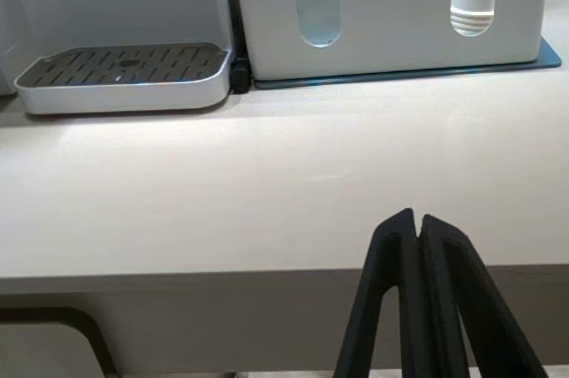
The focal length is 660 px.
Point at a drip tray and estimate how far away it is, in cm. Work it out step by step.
Location: (164, 75)
Opposite edges: (15, 84), (225, 74)
Span in pixels = √((225 - 15)² + (84 - 74)²) = 210 px
Physical span ≈ 18.9 cm
Depth = focal length · physical span / span in pixels = 660 · 18.9 / 210 = 59.4 cm
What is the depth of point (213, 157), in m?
0.527
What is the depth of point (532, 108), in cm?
56.7
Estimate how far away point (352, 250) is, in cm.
42.4
